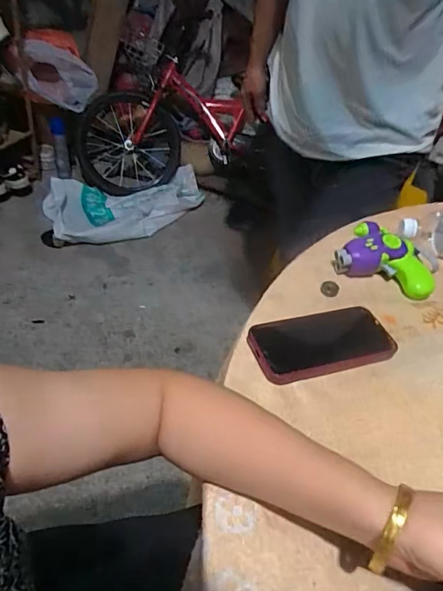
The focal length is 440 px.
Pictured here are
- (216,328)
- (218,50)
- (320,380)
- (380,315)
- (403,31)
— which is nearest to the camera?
(320,380)

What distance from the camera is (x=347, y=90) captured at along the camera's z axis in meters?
0.932

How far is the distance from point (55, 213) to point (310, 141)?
3.549ft

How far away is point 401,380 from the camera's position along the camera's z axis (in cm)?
47.9

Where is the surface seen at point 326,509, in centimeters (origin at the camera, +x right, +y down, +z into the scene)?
(7.2, 14.6, 30.1)

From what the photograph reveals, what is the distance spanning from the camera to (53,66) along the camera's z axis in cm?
155.9

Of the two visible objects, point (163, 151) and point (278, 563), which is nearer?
point (278, 563)

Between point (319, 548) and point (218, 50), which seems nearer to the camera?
point (319, 548)

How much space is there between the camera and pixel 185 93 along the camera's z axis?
1795 mm

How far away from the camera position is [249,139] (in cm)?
188.0

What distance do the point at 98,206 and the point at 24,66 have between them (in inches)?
20.94

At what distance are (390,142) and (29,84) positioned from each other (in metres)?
1.298

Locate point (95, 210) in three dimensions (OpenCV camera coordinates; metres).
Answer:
(-0.498, -0.336, 1.752)

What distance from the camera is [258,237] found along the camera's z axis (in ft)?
5.730

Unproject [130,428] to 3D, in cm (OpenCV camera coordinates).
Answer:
(-6.9, 10.1, 33.6)

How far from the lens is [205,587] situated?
0.326 meters

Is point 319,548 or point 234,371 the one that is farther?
point 234,371

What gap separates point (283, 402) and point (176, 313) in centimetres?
111.5

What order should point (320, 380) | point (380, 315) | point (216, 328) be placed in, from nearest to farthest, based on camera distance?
1. point (320, 380)
2. point (380, 315)
3. point (216, 328)

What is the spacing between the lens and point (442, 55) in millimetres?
793

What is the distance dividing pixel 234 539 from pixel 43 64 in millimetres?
1693

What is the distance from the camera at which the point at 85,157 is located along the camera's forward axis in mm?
1892

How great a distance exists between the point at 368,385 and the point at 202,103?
1608mm
